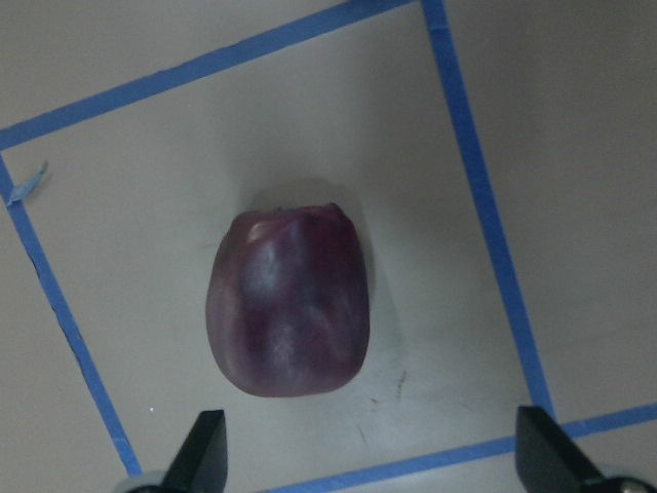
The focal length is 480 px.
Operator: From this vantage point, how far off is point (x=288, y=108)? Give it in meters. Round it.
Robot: 0.23
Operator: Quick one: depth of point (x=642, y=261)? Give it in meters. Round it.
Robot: 0.23
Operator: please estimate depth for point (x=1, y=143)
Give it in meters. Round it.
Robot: 0.24
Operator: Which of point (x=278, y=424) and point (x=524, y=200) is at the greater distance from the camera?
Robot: point (x=278, y=424)
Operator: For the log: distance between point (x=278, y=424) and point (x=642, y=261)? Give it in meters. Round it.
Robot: 0.21
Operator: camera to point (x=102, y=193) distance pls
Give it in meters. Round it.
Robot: 0.24
